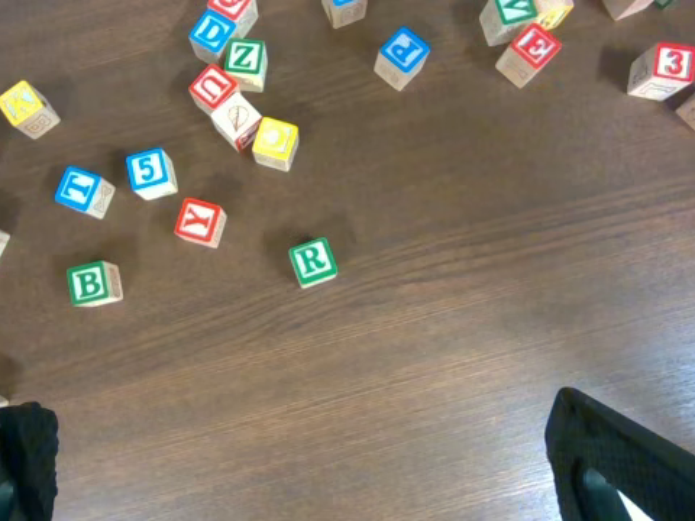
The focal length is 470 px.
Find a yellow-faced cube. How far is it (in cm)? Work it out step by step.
Position in the image: (275, 146)
Endpoints: (269, 166), (282, 122)
Span in pixels = sqrt((282 - 269)^2 + (166 - 122)^2) = 46 px
Actual span: about 3.7 cm
Depth = focal length * actual span / span in pixels = 470 * 3.7 / 46 = 37.8 cm
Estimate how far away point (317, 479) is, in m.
0.366
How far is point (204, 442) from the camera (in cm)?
37.3
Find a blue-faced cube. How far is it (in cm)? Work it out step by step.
Position in the image: (404, 52)
Endpoints: (386, 43), (416, 73)
Span in pixels = sqrt((416 - 386)^2 + (73 - 43)^2) = 42 px
Actual span: about 3.5 cm
Depth = focal length * actual span / span in pixels = 470 * 3.5 / 42 = 39.2 cm
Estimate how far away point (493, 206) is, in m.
0.387
